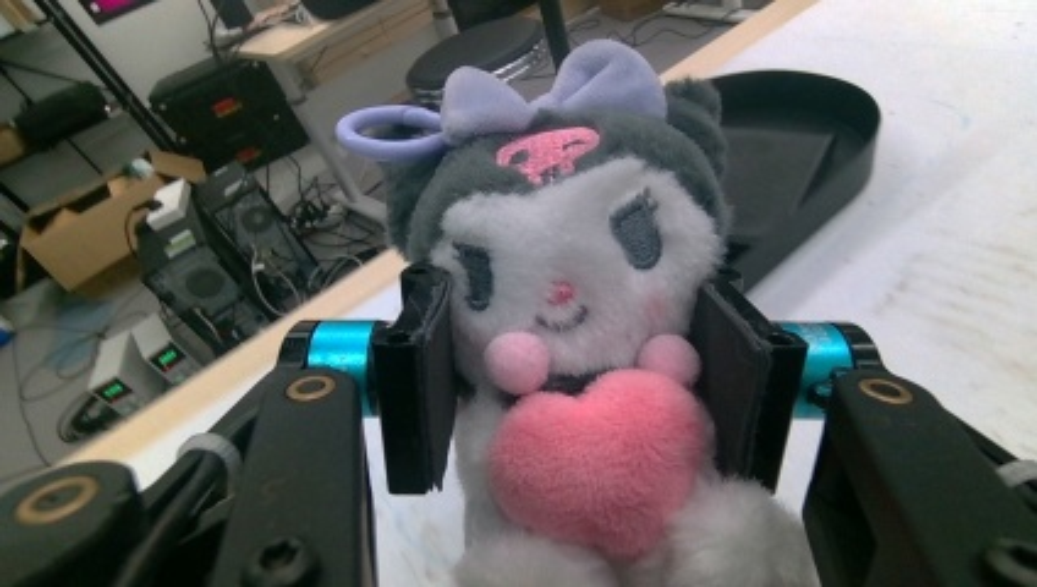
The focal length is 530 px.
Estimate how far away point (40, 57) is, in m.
2.255
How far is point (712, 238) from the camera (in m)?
0.108
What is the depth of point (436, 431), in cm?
8.9
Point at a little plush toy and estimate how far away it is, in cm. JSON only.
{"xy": [556, 201], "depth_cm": 10.3}
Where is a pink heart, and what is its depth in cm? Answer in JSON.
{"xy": [600, 451], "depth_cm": 8.4}
